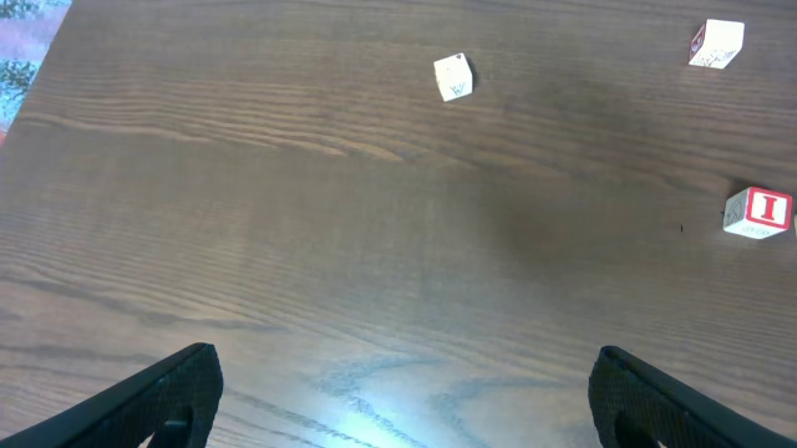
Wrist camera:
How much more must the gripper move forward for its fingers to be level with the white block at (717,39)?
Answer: 12.9 in
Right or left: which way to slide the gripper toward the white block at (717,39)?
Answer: right
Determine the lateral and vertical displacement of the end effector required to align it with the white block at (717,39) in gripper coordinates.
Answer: right: 11.2 in / up: 2.5 in
